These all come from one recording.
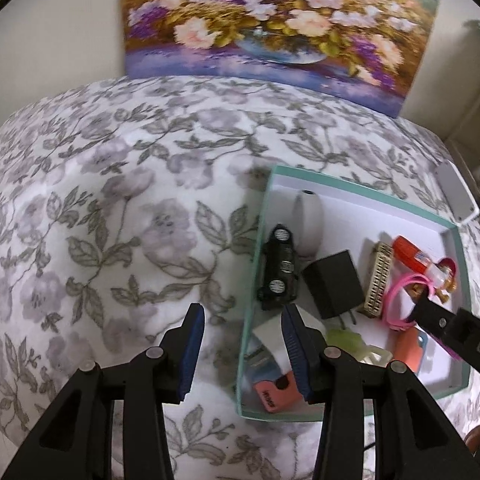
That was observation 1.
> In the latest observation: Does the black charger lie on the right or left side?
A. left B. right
B
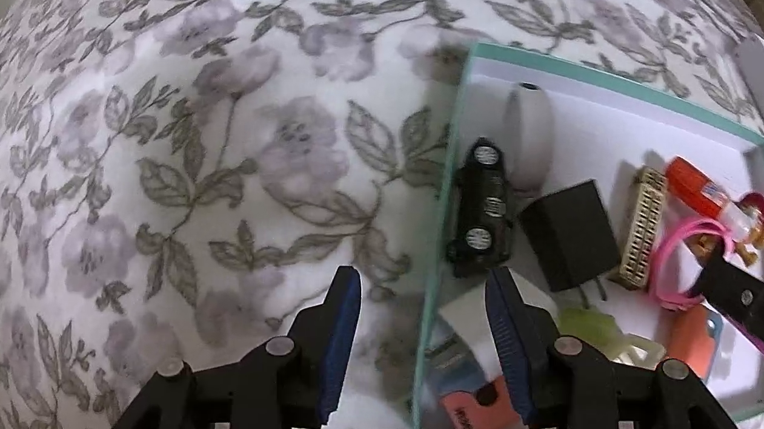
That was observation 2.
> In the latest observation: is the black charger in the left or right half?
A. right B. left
A
